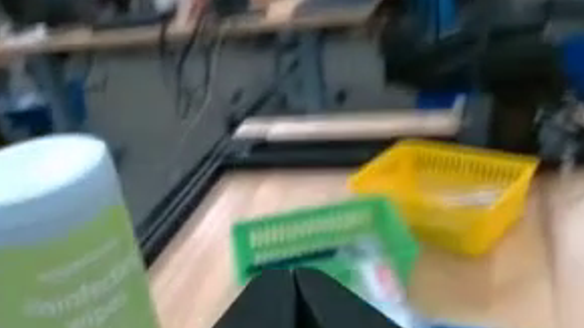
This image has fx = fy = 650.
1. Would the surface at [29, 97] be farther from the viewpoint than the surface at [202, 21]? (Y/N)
Y
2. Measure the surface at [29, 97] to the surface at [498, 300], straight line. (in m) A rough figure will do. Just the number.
3.6
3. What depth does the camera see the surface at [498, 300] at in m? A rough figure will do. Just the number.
0.6
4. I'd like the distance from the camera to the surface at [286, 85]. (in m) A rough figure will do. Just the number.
3.6
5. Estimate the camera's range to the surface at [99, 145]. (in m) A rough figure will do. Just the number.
0.4
